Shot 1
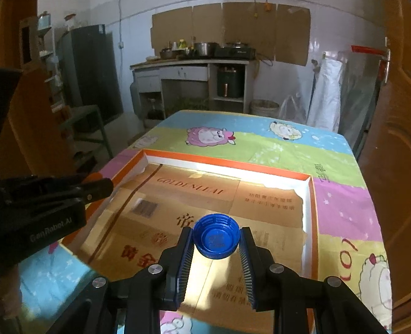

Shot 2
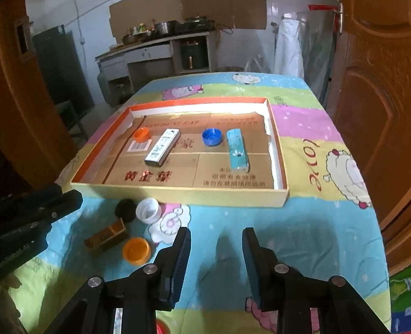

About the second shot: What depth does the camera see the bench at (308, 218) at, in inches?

~7.4 inches

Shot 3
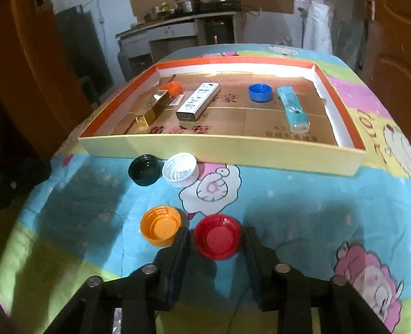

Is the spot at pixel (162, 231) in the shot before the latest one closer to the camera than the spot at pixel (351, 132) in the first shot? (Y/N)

Y

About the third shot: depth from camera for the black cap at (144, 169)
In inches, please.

~6.6 inches

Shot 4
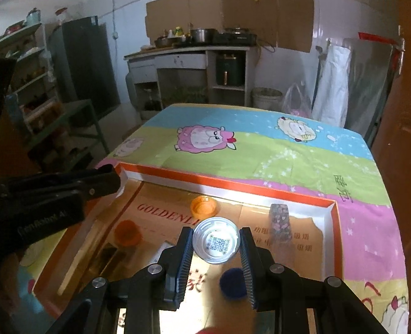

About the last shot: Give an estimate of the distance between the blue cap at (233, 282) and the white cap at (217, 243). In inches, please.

~2.5 inches

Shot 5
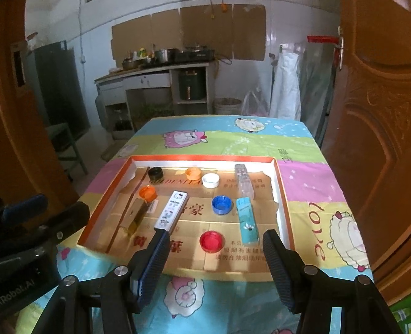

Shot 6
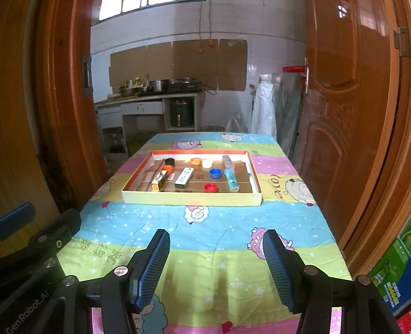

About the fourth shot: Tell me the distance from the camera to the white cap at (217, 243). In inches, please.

~4.4 inches

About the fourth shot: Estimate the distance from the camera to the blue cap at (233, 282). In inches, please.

~5.6 inches

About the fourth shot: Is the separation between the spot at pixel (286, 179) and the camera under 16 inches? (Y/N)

Y

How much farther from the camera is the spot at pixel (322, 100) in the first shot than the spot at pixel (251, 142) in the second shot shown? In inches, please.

31.4 inches

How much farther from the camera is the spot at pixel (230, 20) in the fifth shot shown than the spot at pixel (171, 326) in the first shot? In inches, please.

55.2 inches

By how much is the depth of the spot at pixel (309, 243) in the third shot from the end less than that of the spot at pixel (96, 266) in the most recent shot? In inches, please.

2.7 inches

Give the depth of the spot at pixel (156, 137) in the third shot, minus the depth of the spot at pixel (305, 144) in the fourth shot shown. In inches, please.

-6.9 inches

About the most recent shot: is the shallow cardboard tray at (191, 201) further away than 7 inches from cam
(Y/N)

Y

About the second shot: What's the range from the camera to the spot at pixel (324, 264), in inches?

~5.7 inches

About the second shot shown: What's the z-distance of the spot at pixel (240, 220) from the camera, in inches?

~7.9 inches

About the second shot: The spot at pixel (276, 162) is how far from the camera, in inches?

~9.4 inches

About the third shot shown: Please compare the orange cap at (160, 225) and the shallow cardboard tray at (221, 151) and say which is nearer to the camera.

the orange cap

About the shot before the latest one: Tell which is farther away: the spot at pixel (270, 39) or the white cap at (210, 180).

the spot at pixel (270, 39)

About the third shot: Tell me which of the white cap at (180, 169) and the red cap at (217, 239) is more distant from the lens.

the white cap

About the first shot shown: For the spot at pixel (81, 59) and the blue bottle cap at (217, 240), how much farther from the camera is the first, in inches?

~66.4 inches

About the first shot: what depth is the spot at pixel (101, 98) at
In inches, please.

~91.7 inches

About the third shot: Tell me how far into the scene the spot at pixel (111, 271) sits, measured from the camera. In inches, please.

~4.6 inches

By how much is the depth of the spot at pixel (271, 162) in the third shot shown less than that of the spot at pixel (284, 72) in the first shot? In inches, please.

58.6 inches

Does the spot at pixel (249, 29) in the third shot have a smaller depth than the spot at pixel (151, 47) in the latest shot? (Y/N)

Y

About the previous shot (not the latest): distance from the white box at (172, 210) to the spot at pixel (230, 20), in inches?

~80.9 inches

